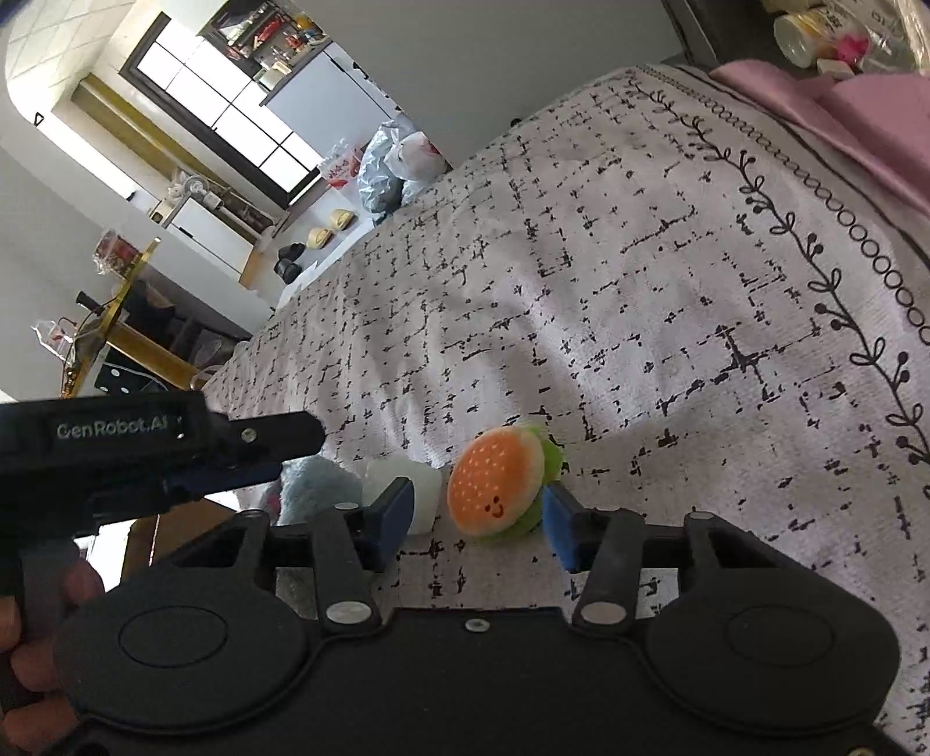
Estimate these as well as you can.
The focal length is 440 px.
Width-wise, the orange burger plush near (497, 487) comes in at 5.6 cm.
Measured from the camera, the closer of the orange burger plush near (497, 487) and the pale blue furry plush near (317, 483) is the orange burger plush.
